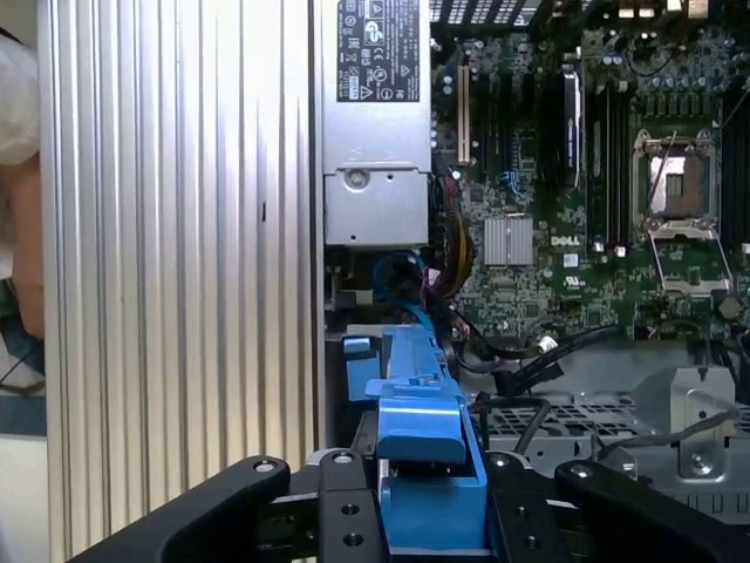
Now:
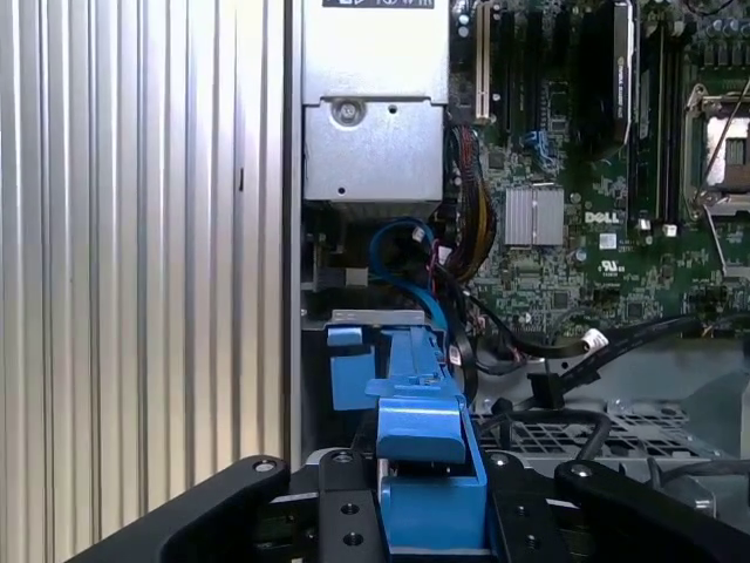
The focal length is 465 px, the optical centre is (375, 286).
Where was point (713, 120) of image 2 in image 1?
[655, 159]
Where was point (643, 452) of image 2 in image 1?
[595, 432]
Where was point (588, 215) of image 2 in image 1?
[554, 238]
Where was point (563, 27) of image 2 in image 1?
[529, 84]
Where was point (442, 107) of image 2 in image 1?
[426, 174]
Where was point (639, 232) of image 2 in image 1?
[596, 253]
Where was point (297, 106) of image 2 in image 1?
[318, 173]
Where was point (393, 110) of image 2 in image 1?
[390, 177]
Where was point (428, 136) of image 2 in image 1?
[416, 196]
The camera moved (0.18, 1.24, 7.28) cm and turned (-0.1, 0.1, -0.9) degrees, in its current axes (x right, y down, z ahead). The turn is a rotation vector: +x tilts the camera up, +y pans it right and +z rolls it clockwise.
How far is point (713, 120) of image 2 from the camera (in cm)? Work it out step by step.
Same point in image 1: (655, 159)
Lens distortion: small
Corrected for the turn = (655, 159) rotated by (0.1, -0.1, 0.9) degrees = (656, 163)
Shift in x = 656 - 713 = -57 px
Pixels from centre = 656 - 375 = 281 px
Depth = (focal length × move right - pixels from centre × move ahead) / shift = (465 × 0.18 - 281 × 7.28) / (-57) = (83.7 - 2045.68) / (-57) = -1961.98 / (-57) = 34.4 cm
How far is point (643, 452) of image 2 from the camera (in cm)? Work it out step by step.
Same point in image 1: (595, 432)
Lens distortion: small
Corrected for the turn = (595, 432) rotated by (0.1, -0.1, 0.9) degrees = (592, 434)
Shift in x = 592 - 643 = -51 px
Pixels from centre = 592 - 375 = 217 px
Depth = (focal length × move right - pixels from centre × move ahead) / shift = (465 × 0.18 - 217 × 7.28) / (-51) = (83.7 - 1579.76) / (-51) = -1496.06 / (-51) = 29.3 cm
